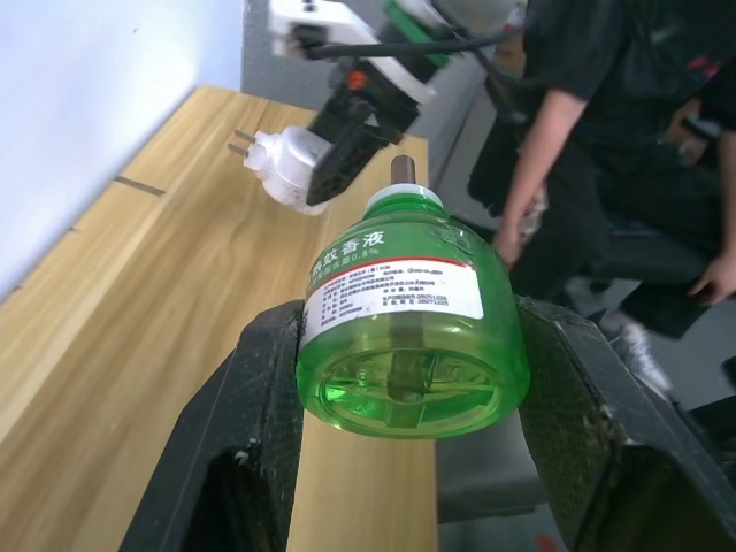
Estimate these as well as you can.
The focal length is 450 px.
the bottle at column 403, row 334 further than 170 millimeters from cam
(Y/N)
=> N.
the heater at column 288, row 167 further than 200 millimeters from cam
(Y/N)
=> Y.
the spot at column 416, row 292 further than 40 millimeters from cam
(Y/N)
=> Y.
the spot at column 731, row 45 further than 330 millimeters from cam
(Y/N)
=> Y.
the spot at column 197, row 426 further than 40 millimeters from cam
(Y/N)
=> Y.
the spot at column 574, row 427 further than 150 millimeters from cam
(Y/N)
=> N.
